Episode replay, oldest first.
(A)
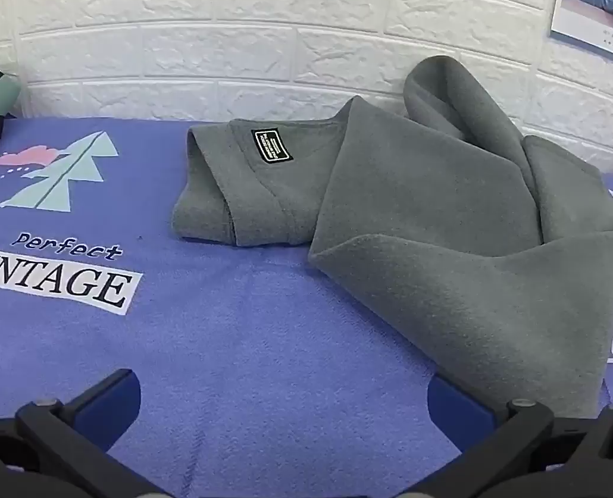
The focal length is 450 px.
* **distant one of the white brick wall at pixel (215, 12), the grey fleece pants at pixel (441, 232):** The white brick wall
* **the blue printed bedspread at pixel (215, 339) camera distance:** 10.0 inches
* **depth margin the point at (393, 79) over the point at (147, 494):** 16.8 inches
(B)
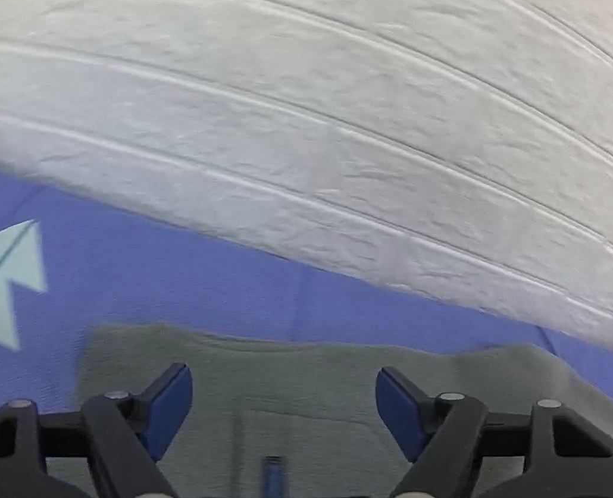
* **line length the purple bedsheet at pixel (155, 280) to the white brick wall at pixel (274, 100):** 6.2 inches
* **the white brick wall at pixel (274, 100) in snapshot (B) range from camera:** 12.8 inches
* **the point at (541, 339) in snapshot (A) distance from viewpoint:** 9.2 inches
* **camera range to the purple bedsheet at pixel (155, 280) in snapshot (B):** 11.8 inches
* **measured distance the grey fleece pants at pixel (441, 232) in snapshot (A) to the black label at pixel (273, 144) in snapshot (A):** 6.5 inches
